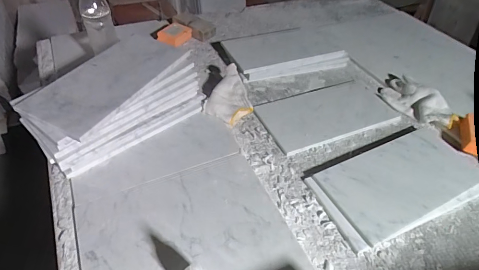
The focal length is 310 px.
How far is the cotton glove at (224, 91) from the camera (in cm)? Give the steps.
Edges: (231, 63), (231, 126)
Physical size ≈ 14.3 cm
Size in the image = 126 − 63 = 63 px
Distance from the camera = focal length × physical size ÷ size in the image = 310 × 14.3 ÷ 63 = 70.4 cm
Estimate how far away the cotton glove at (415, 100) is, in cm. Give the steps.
Edges: (379, 87), (451, 119)
Physical size ≈ 18.5 cm
Size in the image = √((451 − 379)² + (119 − 87)²) = 79 px
Distance from the camera = focal length × physical size ÷ size in the image = 310 × 18.5 ÷ 79 = 72.6 cm
